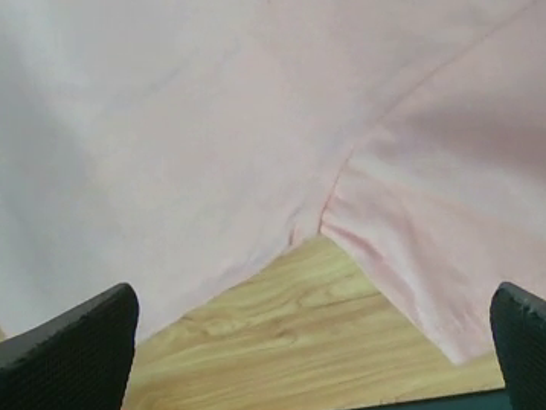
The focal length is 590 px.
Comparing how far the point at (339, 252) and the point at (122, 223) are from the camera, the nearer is the point at (339, 252).
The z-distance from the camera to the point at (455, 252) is 10.7 inches.
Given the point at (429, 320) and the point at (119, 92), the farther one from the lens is the point at (119, 92).
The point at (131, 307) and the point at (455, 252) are 6.8 inches apart.
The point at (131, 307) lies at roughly 5.8 inches from the camera.
